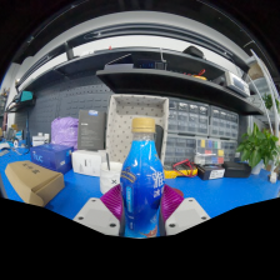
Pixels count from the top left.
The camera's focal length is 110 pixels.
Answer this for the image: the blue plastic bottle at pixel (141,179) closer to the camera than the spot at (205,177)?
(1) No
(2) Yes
(2)
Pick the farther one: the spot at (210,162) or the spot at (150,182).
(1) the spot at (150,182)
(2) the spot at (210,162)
(2)
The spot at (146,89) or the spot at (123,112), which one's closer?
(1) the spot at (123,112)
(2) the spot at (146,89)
(1)
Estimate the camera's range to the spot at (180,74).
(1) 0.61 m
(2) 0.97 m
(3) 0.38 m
(3)
